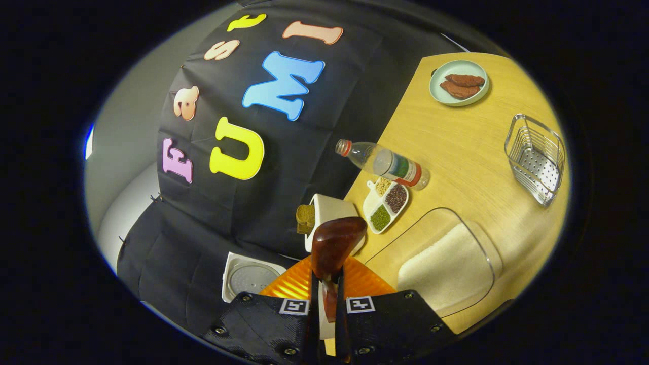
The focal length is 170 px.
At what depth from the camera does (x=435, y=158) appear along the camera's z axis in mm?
319

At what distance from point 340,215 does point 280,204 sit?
0.484 meters

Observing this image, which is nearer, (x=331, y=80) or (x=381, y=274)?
(x=381, y=274)

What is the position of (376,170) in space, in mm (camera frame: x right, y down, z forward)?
(96, -32, 296)

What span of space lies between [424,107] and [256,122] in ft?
2.260

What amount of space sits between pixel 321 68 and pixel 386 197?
0.639m

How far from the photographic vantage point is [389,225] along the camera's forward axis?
0.408 meters

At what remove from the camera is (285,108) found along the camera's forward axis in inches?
24.66

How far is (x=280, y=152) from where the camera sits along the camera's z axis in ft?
2.424

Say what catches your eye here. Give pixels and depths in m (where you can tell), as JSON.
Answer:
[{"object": "wire chopstick holder", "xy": [537, 152]}, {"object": "dark brown wooden spoon", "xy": [334, 243], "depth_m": 0.084}]

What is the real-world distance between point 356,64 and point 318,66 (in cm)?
16.1

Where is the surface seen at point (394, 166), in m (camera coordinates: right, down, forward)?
(0.130, -0.042, 0.290)

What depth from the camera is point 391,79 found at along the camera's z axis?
0.527 m

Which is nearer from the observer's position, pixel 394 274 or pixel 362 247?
pixel 394 274

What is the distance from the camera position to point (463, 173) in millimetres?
234

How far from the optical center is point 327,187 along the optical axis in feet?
2.739

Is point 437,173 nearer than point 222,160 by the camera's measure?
Yes

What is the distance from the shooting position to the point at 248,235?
99.5cm
